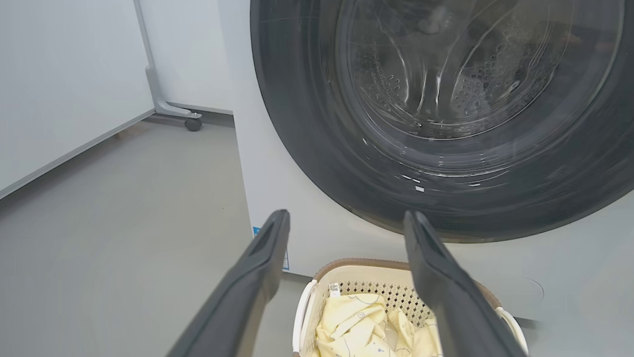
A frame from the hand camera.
**For the white wheeled panel at pixel column 47, row 85 and the black-rimmed washing machine door at pixel column 474, row 85, which is farther from the camera?**
It would be the white wheeled panel.

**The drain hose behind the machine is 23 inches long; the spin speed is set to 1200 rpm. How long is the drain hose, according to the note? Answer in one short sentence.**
The drain hose is 23 inches long.

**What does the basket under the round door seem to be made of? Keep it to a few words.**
Pale plastic

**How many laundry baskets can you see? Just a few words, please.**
One basket

**In the actual world, the basket at pixel column 302, row 323 is how far from the caster at pixel column 193, row 123, in cm?**
96.1 cm or so.

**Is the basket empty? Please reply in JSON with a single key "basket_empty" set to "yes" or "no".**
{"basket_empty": "no"}

